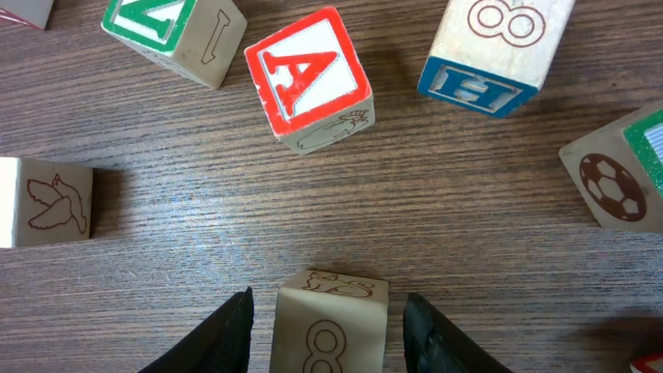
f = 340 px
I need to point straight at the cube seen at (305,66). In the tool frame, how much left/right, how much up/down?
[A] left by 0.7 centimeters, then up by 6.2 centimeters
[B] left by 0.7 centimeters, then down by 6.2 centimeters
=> [A]
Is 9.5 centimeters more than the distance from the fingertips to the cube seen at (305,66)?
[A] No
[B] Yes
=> [B]
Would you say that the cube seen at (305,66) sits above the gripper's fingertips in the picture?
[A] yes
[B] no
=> [A]
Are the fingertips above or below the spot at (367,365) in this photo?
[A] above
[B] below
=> [A]
